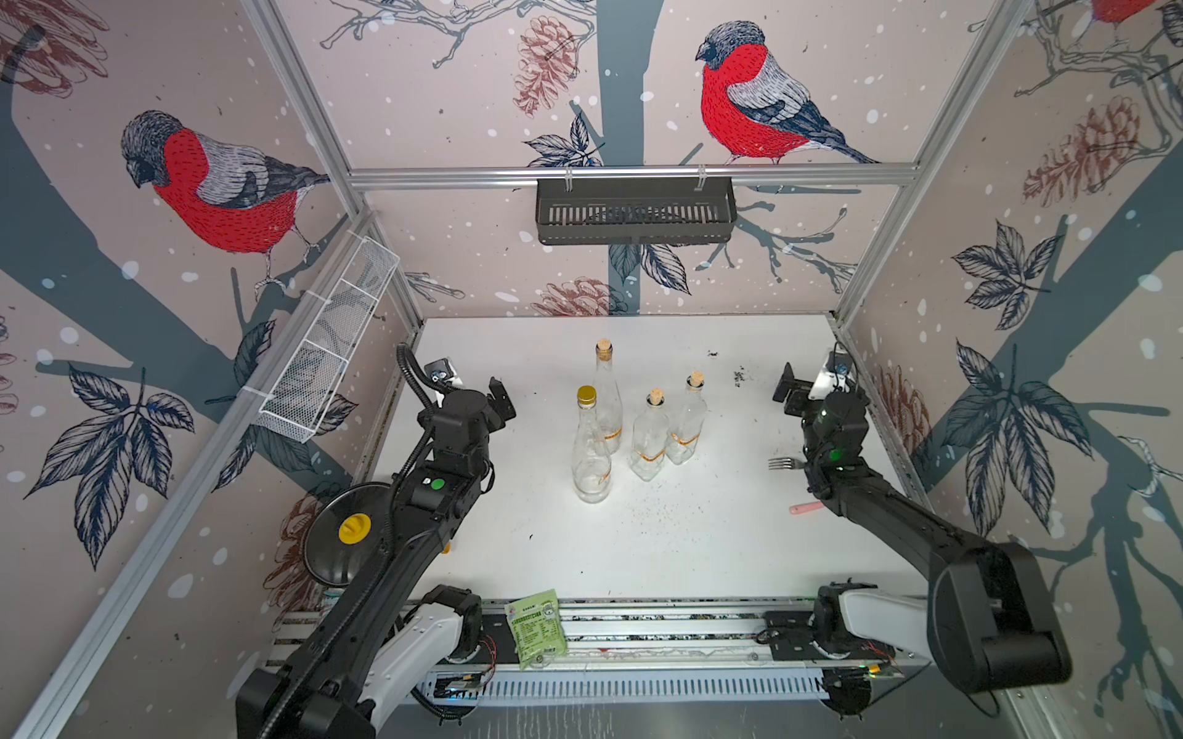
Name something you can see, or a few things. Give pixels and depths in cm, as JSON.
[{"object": "white wire mesh basket", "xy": [292, 411], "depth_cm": 72.8}, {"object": "small corked glass bottle", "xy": [647, 456], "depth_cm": 85.0}, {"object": "green snack packet", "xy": [536, 626], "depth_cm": 74.8}, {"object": "black hanging metal basket", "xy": [569, 211], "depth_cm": 95.2}]
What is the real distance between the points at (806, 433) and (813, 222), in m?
0.574
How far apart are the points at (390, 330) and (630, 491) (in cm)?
74.6
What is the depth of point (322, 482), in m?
0.889
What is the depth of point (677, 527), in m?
0.872
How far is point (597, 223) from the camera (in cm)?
106.8
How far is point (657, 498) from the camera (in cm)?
91.0
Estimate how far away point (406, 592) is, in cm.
48.1
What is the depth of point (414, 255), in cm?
109.1
